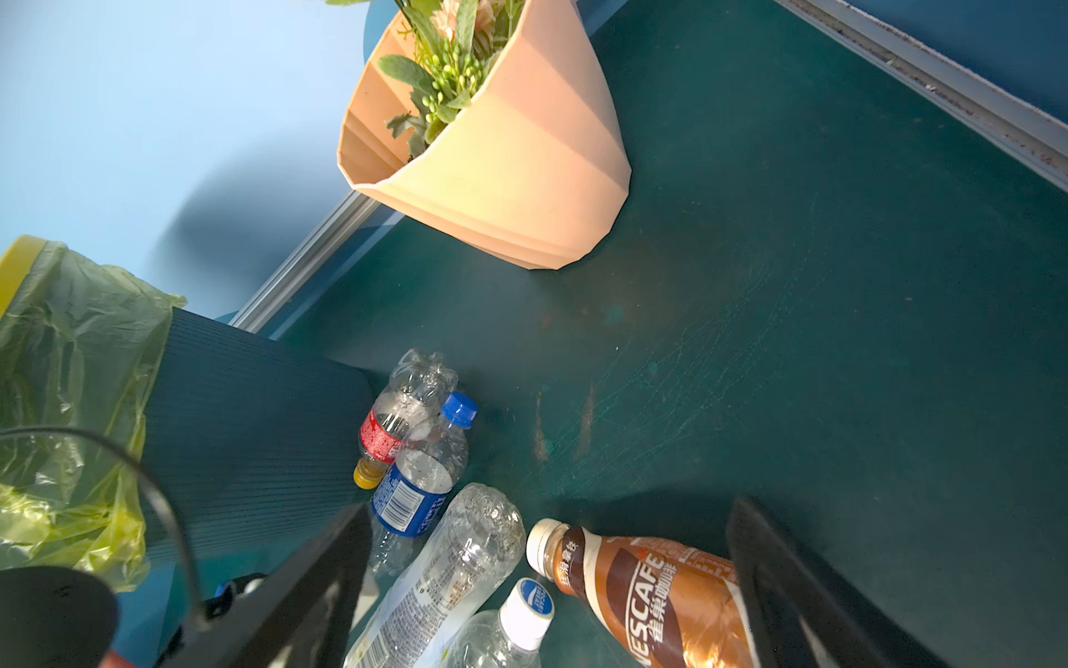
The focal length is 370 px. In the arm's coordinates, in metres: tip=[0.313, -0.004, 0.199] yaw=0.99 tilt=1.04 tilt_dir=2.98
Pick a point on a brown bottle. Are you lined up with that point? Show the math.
Brown bottle: pixel (662, 592)
Going straight down, the gripper lands at: (704, 504)
Error right in the picture ≈ -0.016 m
Error up in the picture ≈ -0.036 m
Picture right, in the arm's axes = (cos(yaw), sin(yaw)) = (cos(0.99), sin(0.99)) = (0.549, 0.836)
Picture up, in the arm's axes = (-sin(yaw), cos(yaw)) = (-0.836, 0.549)
Move = error right × picture right + error up × picture up = -0.016 × (0.549, 0.836) + (-0.036) × (-0.836, 0.549) = (0.021, -0.033) m
Goal = tip + move = (0.313, -0.004) + (0.021, -0.033) = (0.334, -0.037) m
Distance to move = √(0.021² + (-0.033)²) = 0.039 m
Lined up (within 0.02 m)? 0.039 ≥ 0.02, so no
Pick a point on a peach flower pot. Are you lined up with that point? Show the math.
Peach flower pot: pixel (520, 179)
Going straight down, the gripper lands at: (704, 504)
Error right in the picture ≈ -0.052 m
Error up in the picture ≈ 0.179 m
Picture right, in the arm's axes = (cos(yaw), sin(yaw)) = (cos(0.99), sin(0.99)) = (0.549, 0.836)
Picture up, in the arm's axes = (-sin(yaw), cos(yaw)) = (-0.836, 0.549)
Move = error right × picture right + error up × picture up = -0.052 × (0.549, 0.836) + 0.179 × (-0.836, 0.549) = (-0.178, 0.055) m
Goal = tip + move = (0.313, -0.004) + (-0.178, 0.055) = (0.135, 0.051) m
Distance to move = √((-0.178)² + 0.055²) = 0.186 m
Lined up (within 0.02 m)? 0.186 ≥ 0.02, so no
